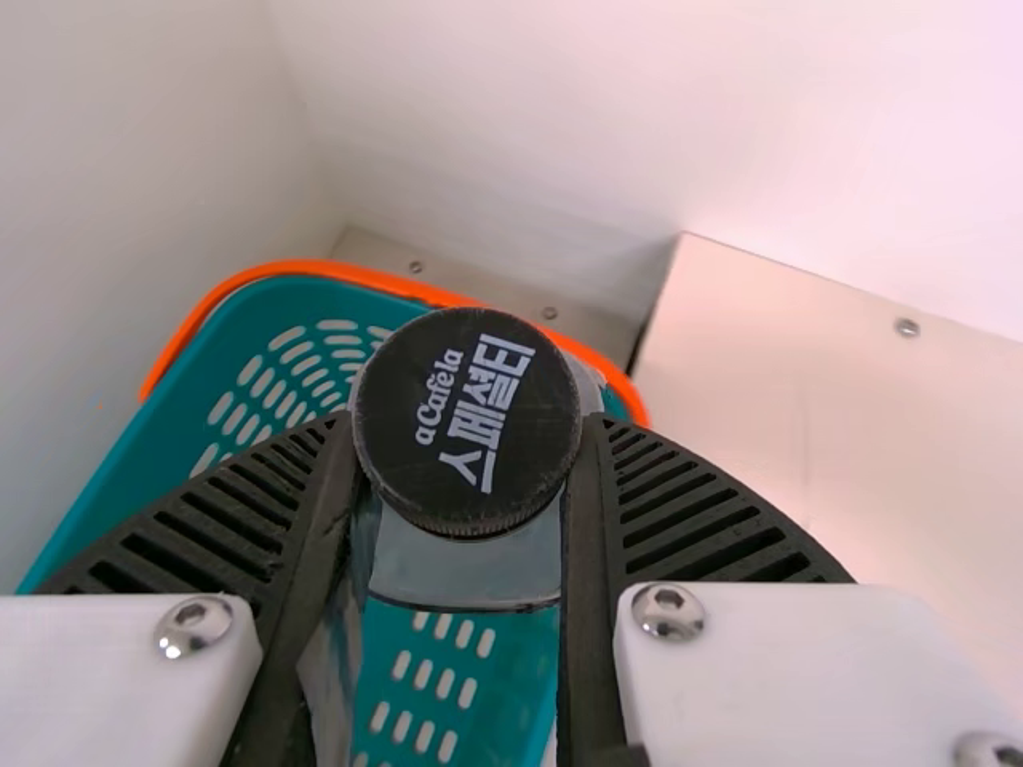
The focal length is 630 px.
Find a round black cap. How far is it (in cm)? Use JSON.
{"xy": [467, 422], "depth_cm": 10.6}
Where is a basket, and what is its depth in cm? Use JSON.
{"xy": [267, 355], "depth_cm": 41.1}
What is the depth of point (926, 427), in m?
0.408
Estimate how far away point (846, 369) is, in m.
0.422
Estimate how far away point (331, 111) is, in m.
0.481
